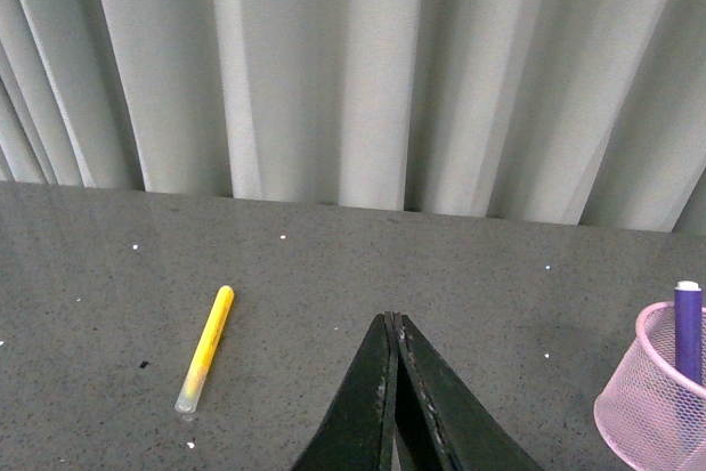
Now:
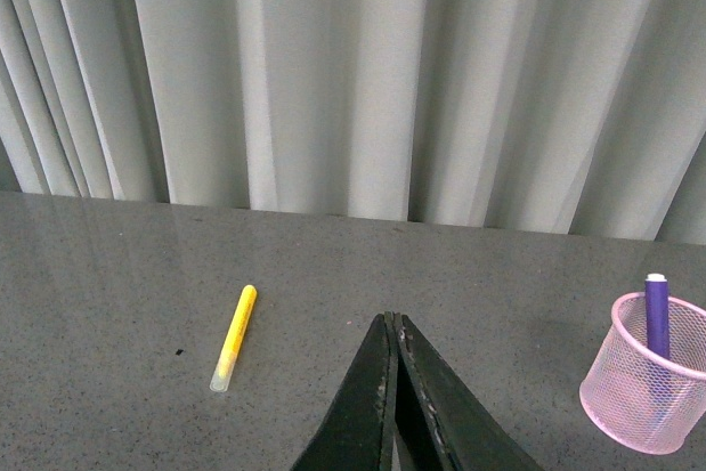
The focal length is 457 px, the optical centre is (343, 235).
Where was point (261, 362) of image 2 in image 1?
[236, 376]
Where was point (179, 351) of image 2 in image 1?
[144, 364]
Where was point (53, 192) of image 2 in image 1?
[16, 178]
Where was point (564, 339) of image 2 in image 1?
[575, 347]
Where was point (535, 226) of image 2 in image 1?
[542, 216]
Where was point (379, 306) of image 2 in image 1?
[370, 308]
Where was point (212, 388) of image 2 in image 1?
[178, 408]
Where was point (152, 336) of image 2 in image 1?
[114, 346]
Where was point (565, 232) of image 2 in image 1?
[574, 222]
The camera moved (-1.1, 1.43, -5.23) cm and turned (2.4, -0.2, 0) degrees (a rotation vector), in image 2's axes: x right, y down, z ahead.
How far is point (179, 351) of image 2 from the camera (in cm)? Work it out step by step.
Same point in image 1: (144, 364)
Lens distortion: small
Corrected for the turn = (144, 364) rotated by (-2.4, 0.2, 0) degrees = (143, 385)
Disparity in x = 143 − 179 = -36 px
Pixels from centre = 143 − 343 = -200 px
Depth = (focal length × move right − pixels from centre × move ahead) ÷ disparity = (457 × (-1.1) − (-200) × (-5.23)) ÷ (-36) = (-502.7 − 1046) ÷ (-36) = -1548.7 ÷ (-36) = 43.0 cm
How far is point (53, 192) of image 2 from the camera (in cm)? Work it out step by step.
Same point in image 1: (16, 178)
Lens distortion: small
Corrected for the turn = (16, 178) rotated by (-2.4, 0.2, 0) degrees = (20, 197)
Disparity in x = 20 − 53 = -33 px
Pixels from centre = 20 − 343 = -323 px
Depth = (focal length × move right − pixels from centre × move ahead) ÷ disparity = (457 × (-1.1) − (-323) × (-5.23)) ÷ (-33) = (-502.7 − 1689.29) ÷ (-33) = -2191.99 ÷ (-33) = 66.4 cm
